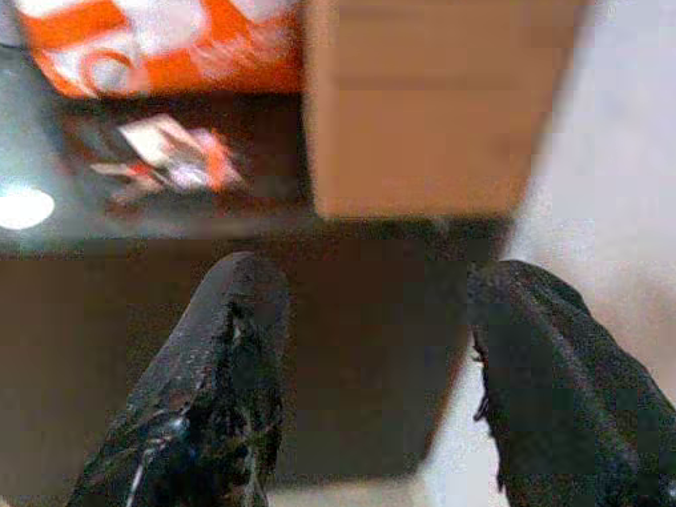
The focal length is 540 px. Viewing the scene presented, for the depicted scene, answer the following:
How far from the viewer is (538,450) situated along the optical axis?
0.243 ft

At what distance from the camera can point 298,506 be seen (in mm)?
840

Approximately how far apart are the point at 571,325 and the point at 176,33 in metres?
0.53

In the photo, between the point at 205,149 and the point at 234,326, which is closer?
the point at 234,326

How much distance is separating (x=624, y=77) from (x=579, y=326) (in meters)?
0.29

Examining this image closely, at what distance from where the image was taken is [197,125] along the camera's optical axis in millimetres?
535

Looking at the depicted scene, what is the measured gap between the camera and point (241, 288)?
82 mm

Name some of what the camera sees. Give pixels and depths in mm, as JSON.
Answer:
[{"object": "keys", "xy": [167, 153], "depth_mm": 498}]

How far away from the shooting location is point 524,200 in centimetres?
43.8

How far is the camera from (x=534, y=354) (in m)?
0.08

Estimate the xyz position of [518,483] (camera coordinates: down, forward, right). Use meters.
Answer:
(0.034, 0.081, 0.027)

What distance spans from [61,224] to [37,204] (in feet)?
0.13

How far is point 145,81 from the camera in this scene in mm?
547

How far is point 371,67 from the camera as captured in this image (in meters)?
0.34

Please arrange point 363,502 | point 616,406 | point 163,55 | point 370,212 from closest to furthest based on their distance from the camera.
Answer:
1. point 616,406
2. point 370,212
3. point 163,55
4. point 363,502

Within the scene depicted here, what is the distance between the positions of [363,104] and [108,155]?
0.882 ft

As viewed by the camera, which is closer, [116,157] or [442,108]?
[442,108]

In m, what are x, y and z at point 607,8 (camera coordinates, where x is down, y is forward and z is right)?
(-0.148, 0.318, 0.163)
